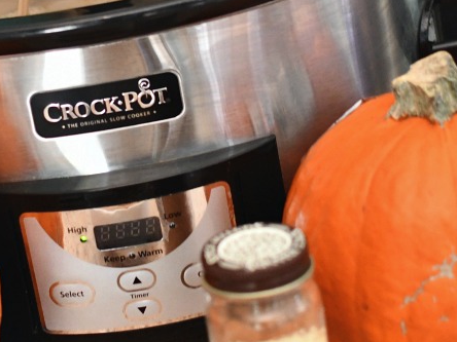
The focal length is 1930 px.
- the stainless steel slow cooker body distance from lens (cm): 92.9
- the stainless steel slow cooker body seen at column 121, row 50–the brown jar lid seen at column 255, row 258 distance (cm): 14.6
- the brown jar lid seen at column 255, row 258 z-depth (cm): 82.7
- real distance point column 213, row 135 to point column 436, row 146 (cm): 11.9
- point column 213, row 135 camera depth (cm): 95.1
- camera range to point column 90, row 60 (cm): 93.0
